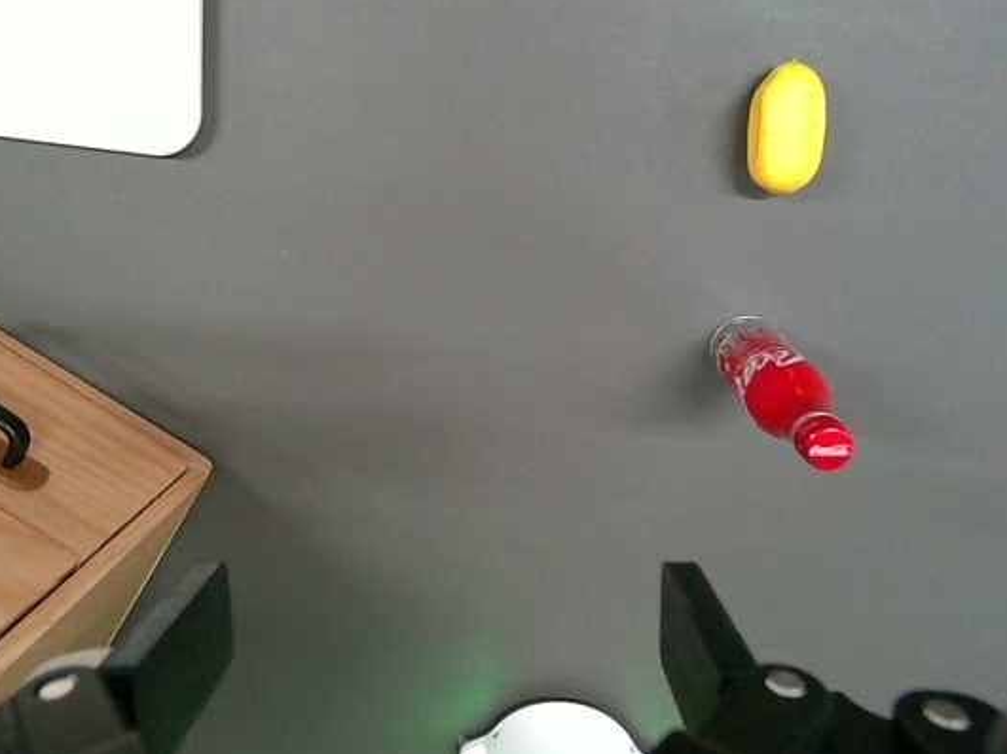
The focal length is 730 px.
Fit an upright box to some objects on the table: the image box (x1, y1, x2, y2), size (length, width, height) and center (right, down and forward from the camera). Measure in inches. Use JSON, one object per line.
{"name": "red Coca-Cola bottle", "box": [711, 314, 853, 470], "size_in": [1.8, 1.4, 7.4], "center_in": [6.8, 0.0, 19.1]}

